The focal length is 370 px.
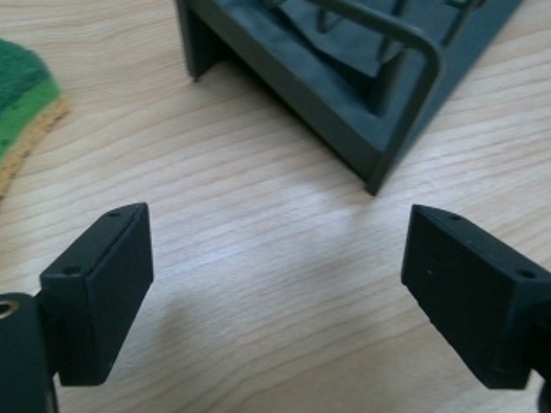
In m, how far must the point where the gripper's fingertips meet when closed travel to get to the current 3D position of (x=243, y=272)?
0.02

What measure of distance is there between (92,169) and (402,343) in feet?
0.40

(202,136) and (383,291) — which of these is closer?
(383,291)

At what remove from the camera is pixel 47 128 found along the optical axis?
5.49 inches

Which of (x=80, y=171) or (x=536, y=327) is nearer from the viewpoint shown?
(x=536, y=327)

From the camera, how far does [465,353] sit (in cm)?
7.9

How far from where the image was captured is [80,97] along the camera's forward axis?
0.15 meters

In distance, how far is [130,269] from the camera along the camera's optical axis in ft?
0.26

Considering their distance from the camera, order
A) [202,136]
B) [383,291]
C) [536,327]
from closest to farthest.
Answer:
[536,327]
[383,291]
[202,136]

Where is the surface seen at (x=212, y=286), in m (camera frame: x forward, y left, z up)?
(0.117, 0.020, -0.025)

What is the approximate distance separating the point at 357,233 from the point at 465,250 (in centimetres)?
5.5

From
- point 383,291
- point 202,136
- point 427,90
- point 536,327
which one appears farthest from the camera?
point 202,136

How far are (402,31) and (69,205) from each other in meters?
0.12

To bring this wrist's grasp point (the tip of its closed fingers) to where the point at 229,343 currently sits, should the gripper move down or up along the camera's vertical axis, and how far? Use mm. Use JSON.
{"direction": "down", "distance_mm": 34}

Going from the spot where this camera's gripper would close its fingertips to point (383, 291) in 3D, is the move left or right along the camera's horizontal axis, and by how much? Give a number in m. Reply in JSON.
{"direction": "right", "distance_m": 0.034}

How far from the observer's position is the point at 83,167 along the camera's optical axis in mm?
135

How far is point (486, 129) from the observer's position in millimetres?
161

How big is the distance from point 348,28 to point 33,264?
0.14 meters

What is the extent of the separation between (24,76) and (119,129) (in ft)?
0.12

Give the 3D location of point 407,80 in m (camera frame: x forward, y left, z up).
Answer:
(0.137, -0.046, 0.045)

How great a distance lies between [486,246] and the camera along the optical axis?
0.253 ft

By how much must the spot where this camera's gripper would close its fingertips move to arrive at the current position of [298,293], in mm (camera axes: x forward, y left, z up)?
(6, -7, -21)

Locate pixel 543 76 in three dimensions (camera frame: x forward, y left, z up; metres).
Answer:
(0.181, -0.122, 0.059)

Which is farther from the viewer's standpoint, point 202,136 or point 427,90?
point 202,136

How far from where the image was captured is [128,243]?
0.258 ft

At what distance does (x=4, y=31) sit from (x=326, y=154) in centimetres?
16.6

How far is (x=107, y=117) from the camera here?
148 mm
